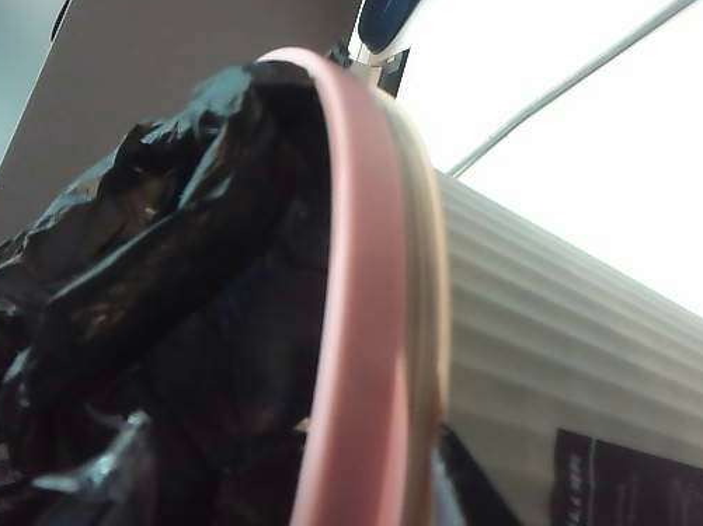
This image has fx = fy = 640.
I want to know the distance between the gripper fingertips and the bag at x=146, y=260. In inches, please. 2.0 inches
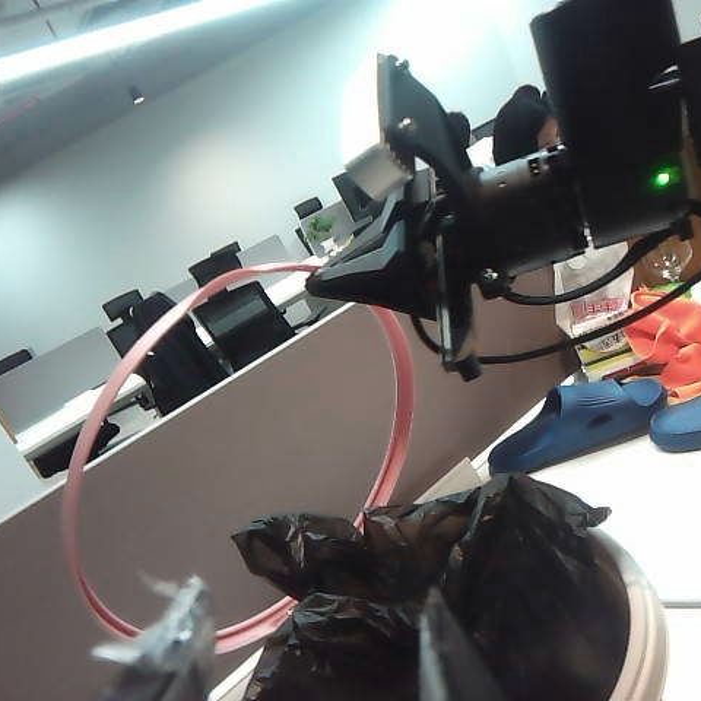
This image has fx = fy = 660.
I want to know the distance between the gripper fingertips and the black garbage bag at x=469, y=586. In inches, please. 8.5 inches
